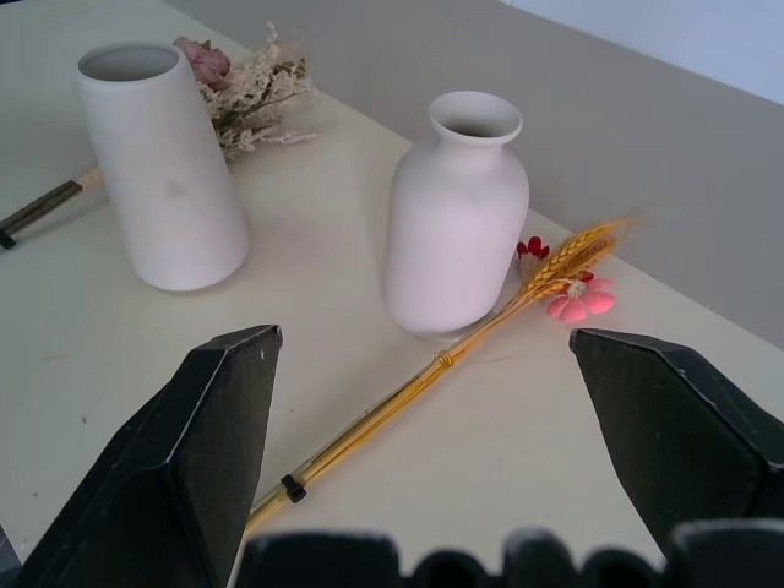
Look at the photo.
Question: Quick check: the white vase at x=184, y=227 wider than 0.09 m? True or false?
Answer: False.

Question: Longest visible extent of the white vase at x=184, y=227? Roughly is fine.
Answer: About 15 cm.

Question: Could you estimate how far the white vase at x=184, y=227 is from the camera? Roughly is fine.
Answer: About 29 cm.

